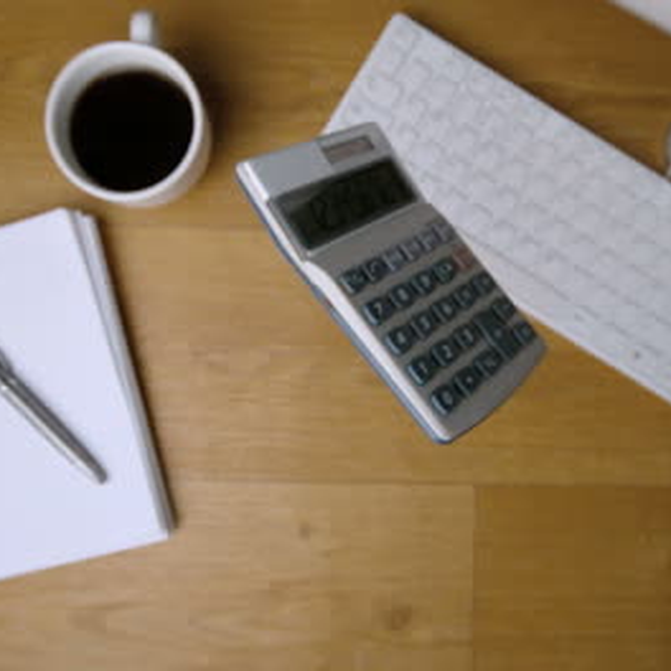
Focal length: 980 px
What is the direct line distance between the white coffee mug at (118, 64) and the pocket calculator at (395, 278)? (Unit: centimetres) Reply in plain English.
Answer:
Best guess: 19.5 cm.
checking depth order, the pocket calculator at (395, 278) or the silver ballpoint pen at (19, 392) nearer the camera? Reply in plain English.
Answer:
The pocket calculator, I think.
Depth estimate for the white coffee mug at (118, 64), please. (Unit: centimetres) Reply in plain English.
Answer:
52.4 cm from the camera.
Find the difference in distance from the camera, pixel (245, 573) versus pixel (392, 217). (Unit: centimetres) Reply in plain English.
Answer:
Pixel (245, 573) is 8.5 cm farther back.
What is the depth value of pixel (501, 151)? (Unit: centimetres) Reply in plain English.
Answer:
Estimated at 55.8 cm.
